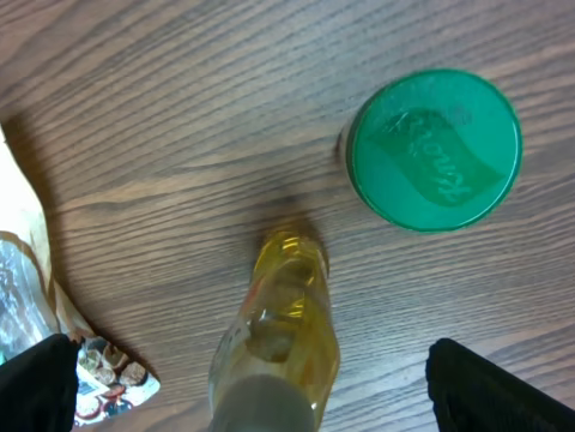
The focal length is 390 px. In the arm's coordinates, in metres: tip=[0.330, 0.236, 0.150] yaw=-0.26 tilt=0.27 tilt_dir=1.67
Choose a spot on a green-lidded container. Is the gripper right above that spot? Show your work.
Green-lidded container: pixel (431, 136)
Spot straight below the gripper: (288, 225)
Error right in the image ≈ 0.060 m
Error up in the image ≈ 0.054 m
Image right, in the arm's axes = (cos(yaw), sin(yaw)) = (cos(-0.26), sin(-0.26)) = (0.966, -0.257)
Image up, in the arm's axes = (-sin(yaw), cos(yaw)) = (0.257, 0.966)
Move = error right · image right + error up · image up = 0.060 · (0.966, -0.257) + 0.054 · (0.257, 0.966) = (0.072, 0.037) m
Target = tip + move = (0.330, 0.236) + (0.072, 0.037) = (0.402, 0.273) m
Distance to move = √(0.072² + 0.037²) = 0.081 m
Lined up (within 0.02 m)? 0.081 ≥ 0.02, so no
